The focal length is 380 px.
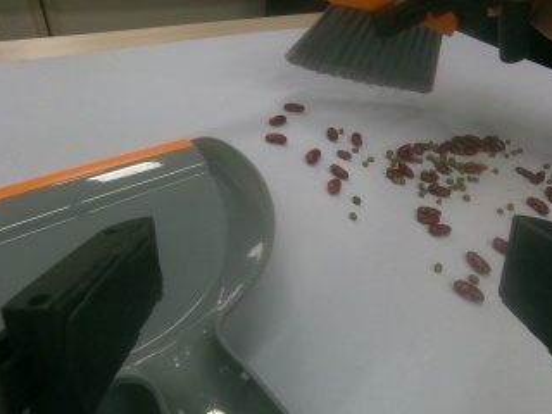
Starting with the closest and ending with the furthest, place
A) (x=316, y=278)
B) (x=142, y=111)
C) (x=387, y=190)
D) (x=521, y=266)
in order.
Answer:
(x=521, y=266) → (x=316, y=278) → (x=387, y=190) → (x=142, y=111)

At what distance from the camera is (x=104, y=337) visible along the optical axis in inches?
2.60

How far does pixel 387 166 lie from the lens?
280 millimetres

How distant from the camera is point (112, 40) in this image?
426mm

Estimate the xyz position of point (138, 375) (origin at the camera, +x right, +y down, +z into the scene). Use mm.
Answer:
(-53, 65, 146)

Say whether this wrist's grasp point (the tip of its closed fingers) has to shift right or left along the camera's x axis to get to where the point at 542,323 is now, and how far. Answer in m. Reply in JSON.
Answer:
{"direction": "right", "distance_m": 0.043}

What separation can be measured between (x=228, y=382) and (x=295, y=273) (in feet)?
0.268

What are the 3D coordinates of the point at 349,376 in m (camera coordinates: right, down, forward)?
(0.031, 0.073, 0.158)

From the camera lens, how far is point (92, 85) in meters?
0.309

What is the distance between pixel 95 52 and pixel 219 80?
4.71 inches

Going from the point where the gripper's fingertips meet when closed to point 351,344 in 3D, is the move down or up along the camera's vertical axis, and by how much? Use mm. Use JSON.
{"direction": "down", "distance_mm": 55}

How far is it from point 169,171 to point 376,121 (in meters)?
0.190

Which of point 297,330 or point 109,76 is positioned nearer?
point 297,330

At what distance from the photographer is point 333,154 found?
0.282m

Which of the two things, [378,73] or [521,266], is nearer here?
[521,266]

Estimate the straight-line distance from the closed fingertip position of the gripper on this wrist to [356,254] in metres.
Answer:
0.104

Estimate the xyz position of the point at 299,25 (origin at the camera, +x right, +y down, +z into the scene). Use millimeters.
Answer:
(36, -273, 560)

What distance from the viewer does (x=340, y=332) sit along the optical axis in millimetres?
173

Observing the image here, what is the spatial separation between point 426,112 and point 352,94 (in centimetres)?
7.4

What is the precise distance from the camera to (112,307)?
0.068 meters

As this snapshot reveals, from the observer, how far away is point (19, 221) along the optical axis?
0.191 metres

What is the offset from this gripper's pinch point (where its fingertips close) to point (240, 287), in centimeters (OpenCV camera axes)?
(-3.2, 3.2, 7.2)

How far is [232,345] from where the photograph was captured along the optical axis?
0.162 metres

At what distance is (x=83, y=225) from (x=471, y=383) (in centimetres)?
20.2

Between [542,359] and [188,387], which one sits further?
[542,359]

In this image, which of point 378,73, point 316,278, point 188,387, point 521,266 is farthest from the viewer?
point 378,73

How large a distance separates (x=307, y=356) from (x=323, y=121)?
209 millimetres
